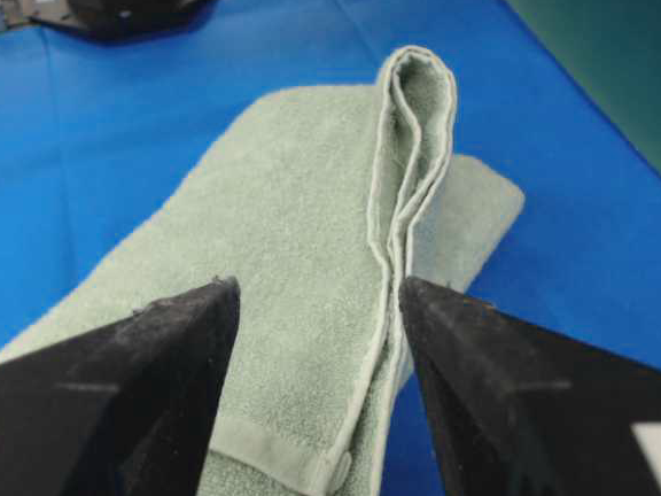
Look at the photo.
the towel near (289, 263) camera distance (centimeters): 40.6
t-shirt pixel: t-shirt not visible
